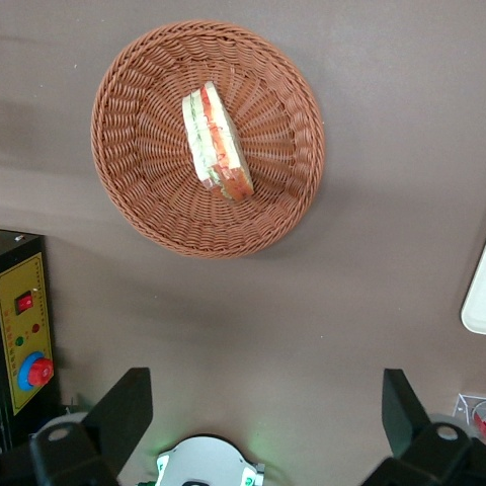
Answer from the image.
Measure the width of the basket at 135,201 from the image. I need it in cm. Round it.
About 29 cm.
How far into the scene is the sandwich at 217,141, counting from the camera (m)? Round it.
About 0.44 m.
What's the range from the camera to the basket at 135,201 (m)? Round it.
About 0.53 m.
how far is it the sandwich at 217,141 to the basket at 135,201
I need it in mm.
About 170 mm.
